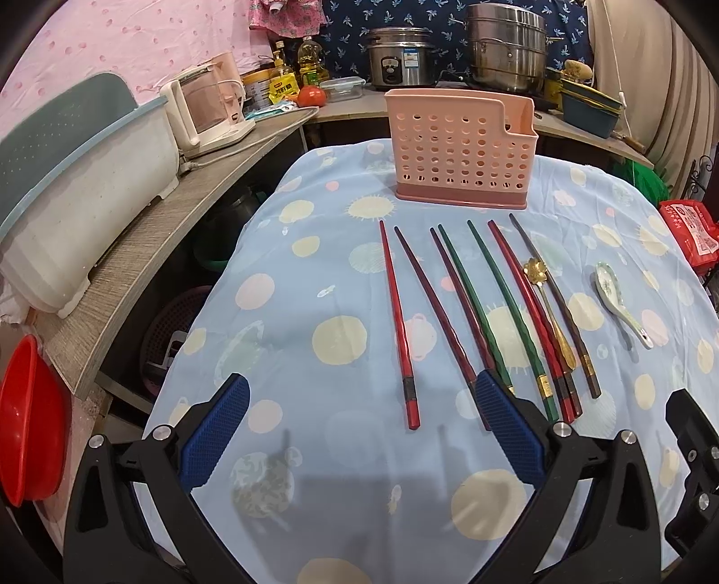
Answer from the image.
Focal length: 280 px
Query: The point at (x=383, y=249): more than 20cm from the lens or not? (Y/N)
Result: Y
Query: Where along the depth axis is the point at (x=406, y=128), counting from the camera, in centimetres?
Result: 28.6cm
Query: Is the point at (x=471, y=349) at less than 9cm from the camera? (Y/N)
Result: N
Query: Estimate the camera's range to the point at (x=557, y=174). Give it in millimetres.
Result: 349mm
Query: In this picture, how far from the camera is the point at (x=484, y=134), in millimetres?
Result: 258mm
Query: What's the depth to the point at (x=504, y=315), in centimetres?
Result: 22.3cm
